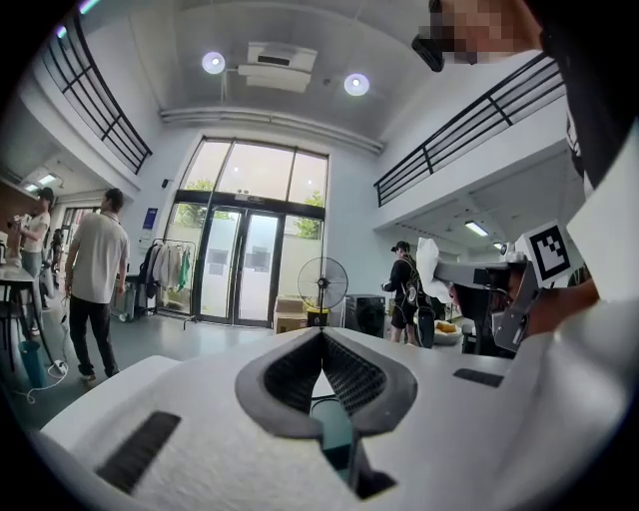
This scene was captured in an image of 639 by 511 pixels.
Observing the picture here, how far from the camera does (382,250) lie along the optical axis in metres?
3.729

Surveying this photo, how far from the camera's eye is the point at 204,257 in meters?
2.695

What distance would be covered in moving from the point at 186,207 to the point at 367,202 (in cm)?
444.3

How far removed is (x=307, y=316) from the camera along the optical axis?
2437 millimetres

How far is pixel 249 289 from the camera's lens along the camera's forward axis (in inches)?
114.48

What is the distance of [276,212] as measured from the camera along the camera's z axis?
322.9 cm

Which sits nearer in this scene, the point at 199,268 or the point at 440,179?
the point at 440,179

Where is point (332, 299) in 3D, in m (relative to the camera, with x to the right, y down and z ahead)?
(0.202, 0.712, 2.290)

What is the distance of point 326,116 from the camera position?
3176mm

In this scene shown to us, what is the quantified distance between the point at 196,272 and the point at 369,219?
4195 mm

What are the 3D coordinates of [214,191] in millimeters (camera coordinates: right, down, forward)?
(-2398, -1440, 2865)

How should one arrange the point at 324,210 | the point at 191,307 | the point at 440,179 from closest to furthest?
the point at 440,179 → the point at 191,307 → the point at 324,210

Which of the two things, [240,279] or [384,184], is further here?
[384,184]

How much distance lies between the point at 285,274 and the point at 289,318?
112.8 cm

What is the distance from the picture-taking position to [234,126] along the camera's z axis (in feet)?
9.535

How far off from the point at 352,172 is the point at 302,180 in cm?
143.0

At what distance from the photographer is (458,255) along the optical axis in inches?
190.85

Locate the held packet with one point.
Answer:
[431,264]
